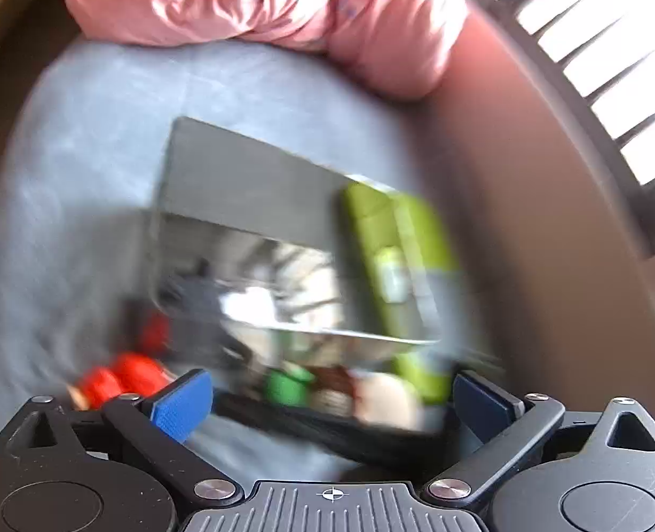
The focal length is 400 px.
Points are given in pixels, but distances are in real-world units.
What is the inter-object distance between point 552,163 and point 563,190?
0.209 feet

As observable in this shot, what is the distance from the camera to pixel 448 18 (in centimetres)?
71.2

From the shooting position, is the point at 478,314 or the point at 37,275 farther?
the point at 478,314

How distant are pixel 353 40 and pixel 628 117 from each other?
2.014 feet

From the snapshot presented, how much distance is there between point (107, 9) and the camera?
18.17 inches

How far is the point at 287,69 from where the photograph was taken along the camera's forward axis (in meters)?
0.78

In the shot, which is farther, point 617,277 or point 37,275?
point 617,277

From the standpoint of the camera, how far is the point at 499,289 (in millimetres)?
734

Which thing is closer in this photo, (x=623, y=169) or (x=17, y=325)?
(x=17, y=325)

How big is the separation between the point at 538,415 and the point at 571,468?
2.6 centimetres

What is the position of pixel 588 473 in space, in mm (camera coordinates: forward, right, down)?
(57, 50, 39)

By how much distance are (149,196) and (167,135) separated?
113mm

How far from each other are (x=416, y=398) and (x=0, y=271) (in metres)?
0.51

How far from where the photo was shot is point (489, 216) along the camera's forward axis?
80.2cm

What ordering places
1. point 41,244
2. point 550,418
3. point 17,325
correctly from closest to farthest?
point 550,418
point 17,325
point 41,244

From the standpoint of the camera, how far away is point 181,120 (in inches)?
14.15

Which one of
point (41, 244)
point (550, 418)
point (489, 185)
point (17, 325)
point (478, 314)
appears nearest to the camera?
point (550, 418)

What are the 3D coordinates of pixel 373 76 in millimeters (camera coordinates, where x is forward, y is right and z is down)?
(884, 108, -455)

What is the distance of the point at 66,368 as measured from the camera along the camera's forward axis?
304 millimetres

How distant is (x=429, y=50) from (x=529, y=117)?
0.26m

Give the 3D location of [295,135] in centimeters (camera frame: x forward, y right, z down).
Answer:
(68.4, -5.7, -23.1)

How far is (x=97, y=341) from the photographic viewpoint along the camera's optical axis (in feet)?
1.10

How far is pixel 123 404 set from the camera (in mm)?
89
